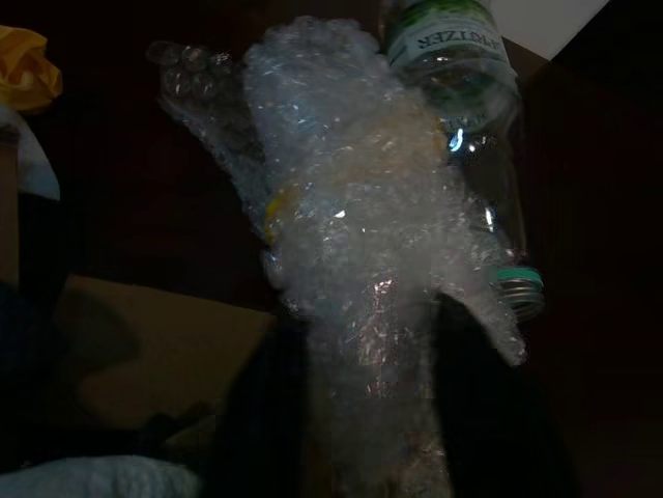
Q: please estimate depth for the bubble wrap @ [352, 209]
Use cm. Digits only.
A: 10.1
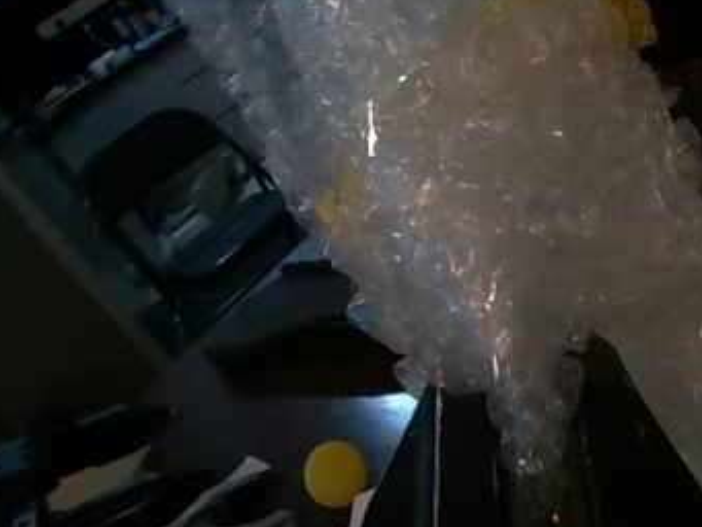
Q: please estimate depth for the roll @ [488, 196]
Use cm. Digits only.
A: 9.5
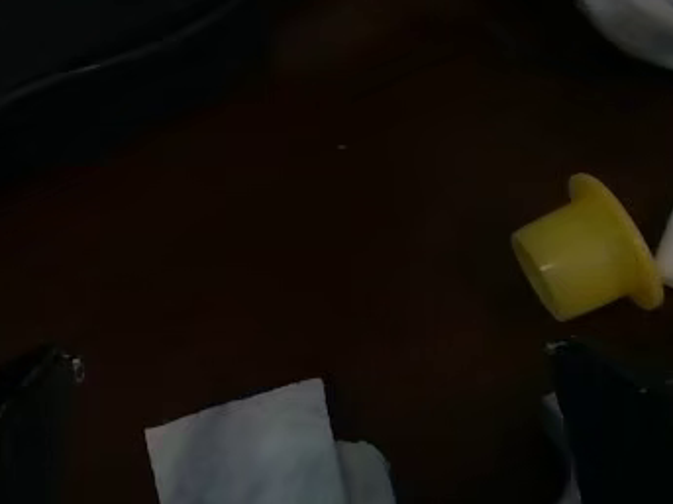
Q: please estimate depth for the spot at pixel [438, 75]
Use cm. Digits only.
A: 29.5
